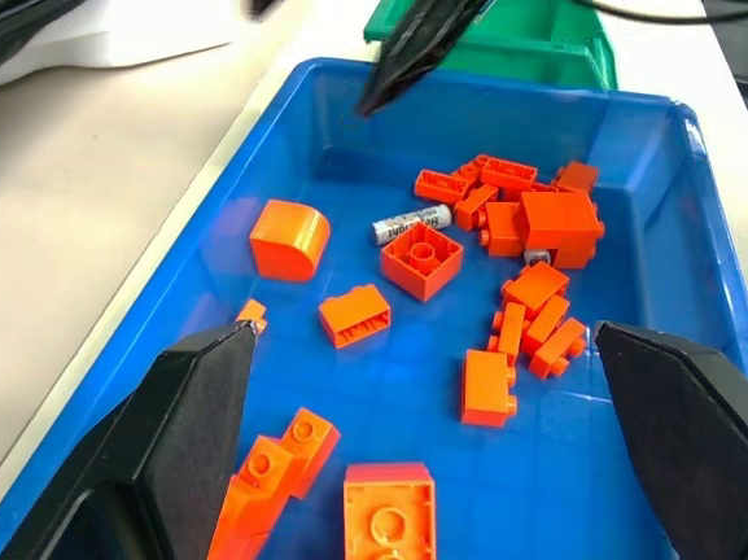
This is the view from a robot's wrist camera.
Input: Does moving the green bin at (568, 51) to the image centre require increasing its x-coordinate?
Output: no
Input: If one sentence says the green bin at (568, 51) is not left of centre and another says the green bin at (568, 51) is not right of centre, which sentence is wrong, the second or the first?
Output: the second
